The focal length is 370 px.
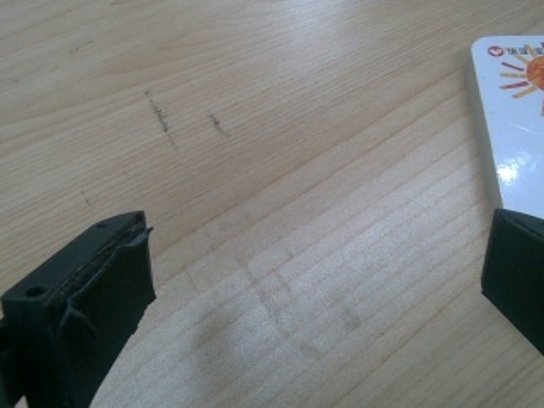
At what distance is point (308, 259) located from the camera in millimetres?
133

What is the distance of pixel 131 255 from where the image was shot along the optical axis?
0.082m

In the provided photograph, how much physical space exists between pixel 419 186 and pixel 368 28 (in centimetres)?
9.6

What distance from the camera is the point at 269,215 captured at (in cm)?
14.3

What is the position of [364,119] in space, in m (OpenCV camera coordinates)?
(0.041, -0.037, 0.161)

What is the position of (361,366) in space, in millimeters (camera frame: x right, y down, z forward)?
(28, 51, 115)

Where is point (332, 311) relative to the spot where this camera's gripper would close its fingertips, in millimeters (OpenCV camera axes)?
(9, 29, 10)

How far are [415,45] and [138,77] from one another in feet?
0.457

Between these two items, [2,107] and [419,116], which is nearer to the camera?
[419,116]

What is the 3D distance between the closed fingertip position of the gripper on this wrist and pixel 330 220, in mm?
29

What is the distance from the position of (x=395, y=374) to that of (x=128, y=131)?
5.77 inches

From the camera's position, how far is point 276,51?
187mm

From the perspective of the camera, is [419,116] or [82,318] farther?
[419,116]

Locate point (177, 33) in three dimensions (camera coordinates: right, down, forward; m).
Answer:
(-0.051, -0.093, 0.200)

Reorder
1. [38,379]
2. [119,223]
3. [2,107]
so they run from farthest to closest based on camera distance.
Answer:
[2,107], [119,223], [38,379]

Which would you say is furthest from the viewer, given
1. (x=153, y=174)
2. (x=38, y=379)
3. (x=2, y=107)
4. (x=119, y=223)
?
(x=2, y=107)

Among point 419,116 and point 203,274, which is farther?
point 419,116

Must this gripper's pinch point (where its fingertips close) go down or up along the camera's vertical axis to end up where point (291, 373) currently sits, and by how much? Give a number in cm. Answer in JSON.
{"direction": "down", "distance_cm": 4.6}

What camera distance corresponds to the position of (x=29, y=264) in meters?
0.143

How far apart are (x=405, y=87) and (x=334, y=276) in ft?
0.316

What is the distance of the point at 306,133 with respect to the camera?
160 mm

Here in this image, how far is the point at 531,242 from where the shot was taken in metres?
0.076

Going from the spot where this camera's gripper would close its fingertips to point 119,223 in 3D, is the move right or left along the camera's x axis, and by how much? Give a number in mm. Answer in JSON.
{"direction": "left", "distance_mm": 46}

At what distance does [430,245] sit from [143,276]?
9.8cm

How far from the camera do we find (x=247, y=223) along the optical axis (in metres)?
0.143

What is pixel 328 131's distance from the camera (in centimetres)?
16.0

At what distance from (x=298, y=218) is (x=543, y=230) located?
0.264 feet
